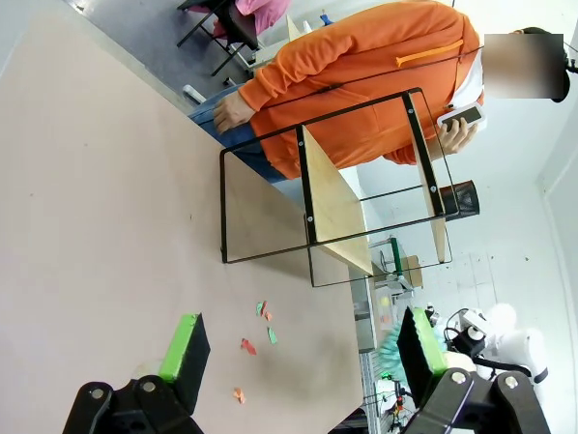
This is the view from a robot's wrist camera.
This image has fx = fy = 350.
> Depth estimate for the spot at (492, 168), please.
The distance between the lens and the spot at (492, 168) is 339.6 centimetres.
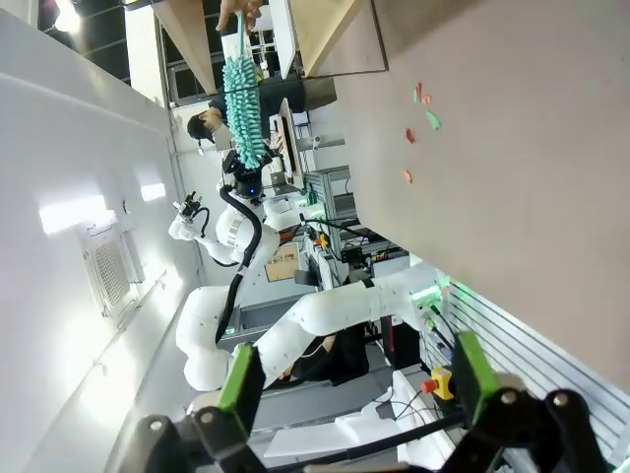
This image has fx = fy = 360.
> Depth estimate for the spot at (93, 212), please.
The distance between the lens and the spot at (93, 212) is 282.5 centimetres.
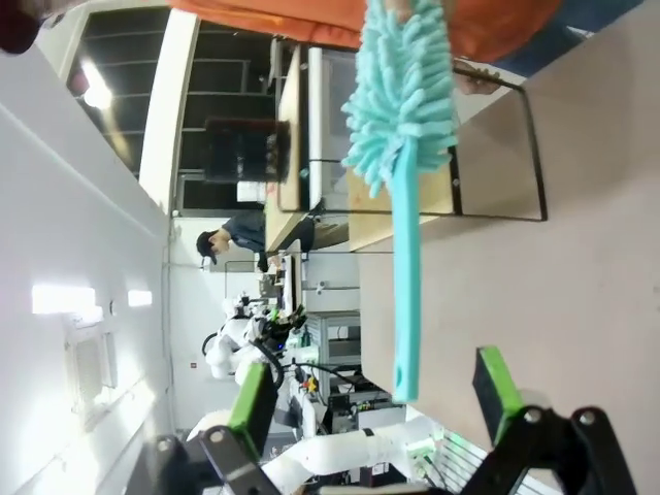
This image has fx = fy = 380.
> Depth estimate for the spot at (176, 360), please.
The distance between the lens and the spot at (176, 360) is 643.3 centimetres.
